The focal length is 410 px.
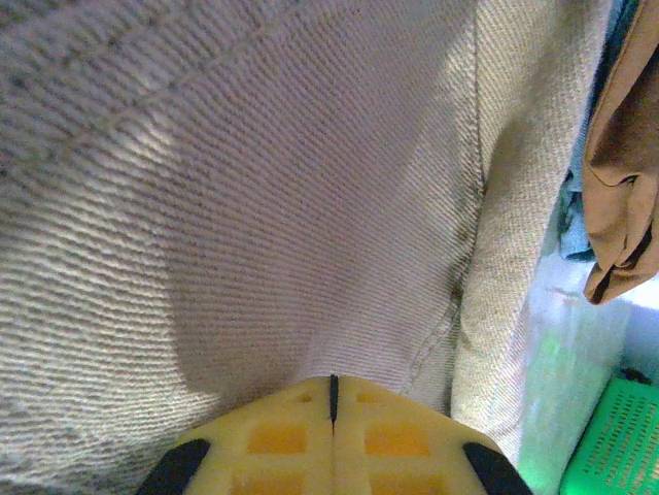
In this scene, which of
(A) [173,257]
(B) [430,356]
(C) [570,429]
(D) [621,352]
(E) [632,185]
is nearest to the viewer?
(A) [173,257]

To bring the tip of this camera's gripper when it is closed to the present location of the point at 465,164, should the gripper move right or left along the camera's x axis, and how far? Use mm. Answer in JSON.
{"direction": "right", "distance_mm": 38}

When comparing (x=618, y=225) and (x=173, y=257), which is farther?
(x=618, y=225)

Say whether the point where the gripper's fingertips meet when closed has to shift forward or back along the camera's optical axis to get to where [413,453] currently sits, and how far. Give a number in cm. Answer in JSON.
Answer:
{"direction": "back", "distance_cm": 3.2}

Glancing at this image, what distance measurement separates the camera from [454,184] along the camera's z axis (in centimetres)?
11.7

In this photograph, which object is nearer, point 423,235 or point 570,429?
point 423,235

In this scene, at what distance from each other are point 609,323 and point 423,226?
1.542ft

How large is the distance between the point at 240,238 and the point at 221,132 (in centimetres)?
1.8

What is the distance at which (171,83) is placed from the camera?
55 millimetres

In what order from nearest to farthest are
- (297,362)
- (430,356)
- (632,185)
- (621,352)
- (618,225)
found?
(297,362), (430,356), (632,185), (618,225), (621,352)

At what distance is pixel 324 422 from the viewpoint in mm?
69

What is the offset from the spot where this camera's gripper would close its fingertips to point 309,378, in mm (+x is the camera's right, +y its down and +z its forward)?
(-5, -1, -7)

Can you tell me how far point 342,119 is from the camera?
0.081 m

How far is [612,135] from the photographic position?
0.181m

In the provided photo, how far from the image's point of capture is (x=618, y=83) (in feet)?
0.554

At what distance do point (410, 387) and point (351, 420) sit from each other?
0.252 ft

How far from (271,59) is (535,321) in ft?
0.847

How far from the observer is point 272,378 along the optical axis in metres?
0.084

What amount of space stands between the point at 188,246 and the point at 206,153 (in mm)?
15

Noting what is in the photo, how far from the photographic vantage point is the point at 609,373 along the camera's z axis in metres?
0.574

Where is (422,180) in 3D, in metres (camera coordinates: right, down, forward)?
(0.025, -0.017, 0.107)

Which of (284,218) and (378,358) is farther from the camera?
(378,358)

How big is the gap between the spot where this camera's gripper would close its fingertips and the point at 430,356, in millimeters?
61

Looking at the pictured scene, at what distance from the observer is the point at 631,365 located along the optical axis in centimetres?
63.3

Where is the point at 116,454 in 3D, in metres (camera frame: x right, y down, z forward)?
(-0.033, 0.032, 0.063)

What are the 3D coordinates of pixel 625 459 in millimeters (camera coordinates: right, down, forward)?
(370, 265, 502)
